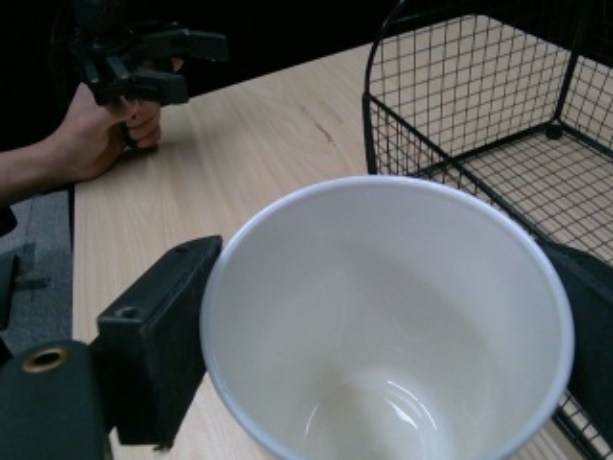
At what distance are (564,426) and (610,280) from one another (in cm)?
19.5

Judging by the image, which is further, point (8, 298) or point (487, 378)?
point (8, 298)

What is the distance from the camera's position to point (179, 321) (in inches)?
2.72

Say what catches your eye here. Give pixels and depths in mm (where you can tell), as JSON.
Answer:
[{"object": "black wire basket", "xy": [598, 144]}, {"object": "white cup", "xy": [387, 317], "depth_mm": 108}]

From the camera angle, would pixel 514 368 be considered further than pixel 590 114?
No

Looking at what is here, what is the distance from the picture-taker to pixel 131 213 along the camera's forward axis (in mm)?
403

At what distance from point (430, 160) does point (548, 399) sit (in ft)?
1.124

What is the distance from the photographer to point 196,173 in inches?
17.08

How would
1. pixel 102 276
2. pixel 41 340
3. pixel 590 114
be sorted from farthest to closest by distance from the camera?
pixel 41 340, pixel 590 114, pixel 102 276

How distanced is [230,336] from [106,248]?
0.334m

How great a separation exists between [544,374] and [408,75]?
497 millimetres

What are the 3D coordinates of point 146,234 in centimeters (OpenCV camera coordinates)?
(-14.1, 0.4, 37.9)

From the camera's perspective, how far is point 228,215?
380mm

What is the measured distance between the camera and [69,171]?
425mm

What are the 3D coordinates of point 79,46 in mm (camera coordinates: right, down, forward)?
(-197, -159, 372)

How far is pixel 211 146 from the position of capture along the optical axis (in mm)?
467

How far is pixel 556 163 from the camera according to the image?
355mm

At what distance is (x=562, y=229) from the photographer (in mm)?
304
